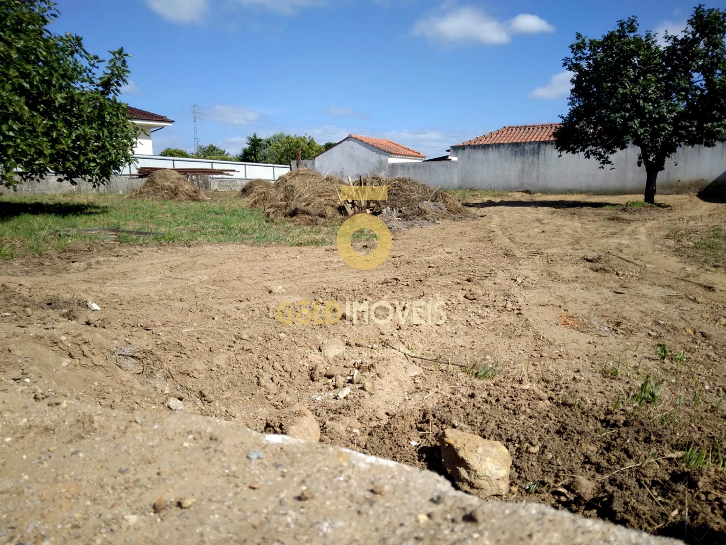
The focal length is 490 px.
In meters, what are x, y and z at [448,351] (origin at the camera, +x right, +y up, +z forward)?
(0.79, -0.73, 4.54)

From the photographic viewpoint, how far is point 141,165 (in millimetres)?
25734

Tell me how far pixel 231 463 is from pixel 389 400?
1560mm

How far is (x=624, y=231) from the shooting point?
10508 millimetres

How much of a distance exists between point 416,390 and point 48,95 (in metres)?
10.00

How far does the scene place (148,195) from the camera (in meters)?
18.3

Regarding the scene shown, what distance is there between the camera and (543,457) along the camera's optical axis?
308cm

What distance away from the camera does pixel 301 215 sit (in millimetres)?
12828

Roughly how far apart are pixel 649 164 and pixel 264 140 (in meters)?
44.0

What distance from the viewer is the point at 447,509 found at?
2.21 m

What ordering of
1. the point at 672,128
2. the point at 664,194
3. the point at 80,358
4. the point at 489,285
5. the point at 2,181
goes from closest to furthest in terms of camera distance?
1. the point at 80,358
2. the point at 489,285
3. the point at 2,181
4. the point at 672,128
5. the point at 664,194

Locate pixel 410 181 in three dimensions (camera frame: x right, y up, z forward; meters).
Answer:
(1.43, 2.70, 14.54)

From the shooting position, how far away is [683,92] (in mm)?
13805

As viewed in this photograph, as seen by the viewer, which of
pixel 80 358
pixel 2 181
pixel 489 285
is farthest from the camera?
pixel 2 181

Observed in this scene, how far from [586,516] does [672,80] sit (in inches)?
602

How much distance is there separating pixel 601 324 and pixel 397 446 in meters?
2.90

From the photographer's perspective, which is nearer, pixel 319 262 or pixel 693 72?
pixel 319 262

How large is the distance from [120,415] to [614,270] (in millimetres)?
6477

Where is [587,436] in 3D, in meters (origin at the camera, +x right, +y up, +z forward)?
(1.48, -1.07, 3.20)

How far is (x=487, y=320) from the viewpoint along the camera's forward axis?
5176 millimetres

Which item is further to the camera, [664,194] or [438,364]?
[664,194]

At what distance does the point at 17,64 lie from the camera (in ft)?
29.8

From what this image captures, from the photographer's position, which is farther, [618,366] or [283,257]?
[283,257]
